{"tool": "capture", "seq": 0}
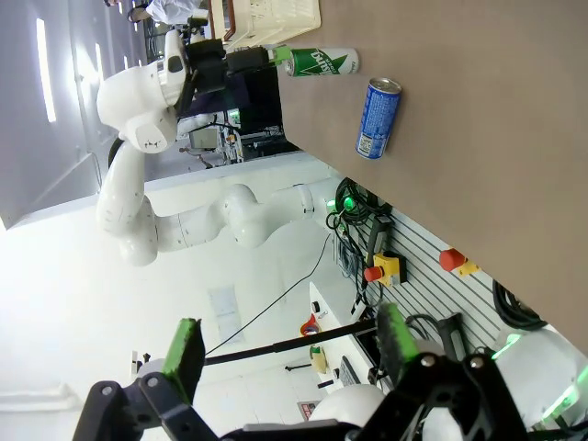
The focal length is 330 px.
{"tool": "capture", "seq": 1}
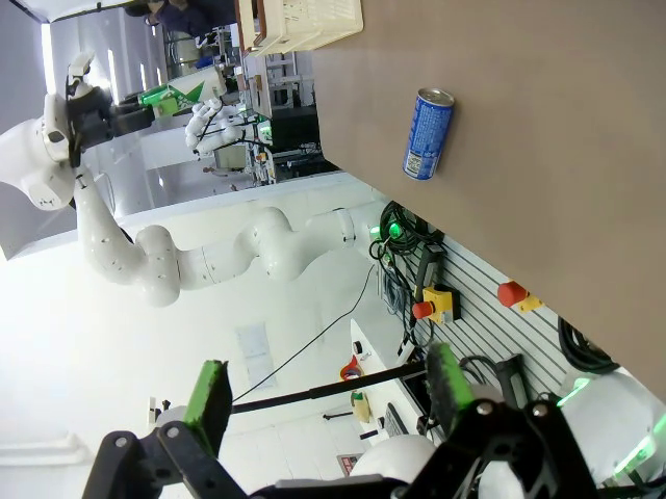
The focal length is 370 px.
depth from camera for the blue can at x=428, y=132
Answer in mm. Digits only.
488
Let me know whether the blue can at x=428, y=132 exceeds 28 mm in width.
yes
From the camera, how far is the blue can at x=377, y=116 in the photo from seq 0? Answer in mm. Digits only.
489
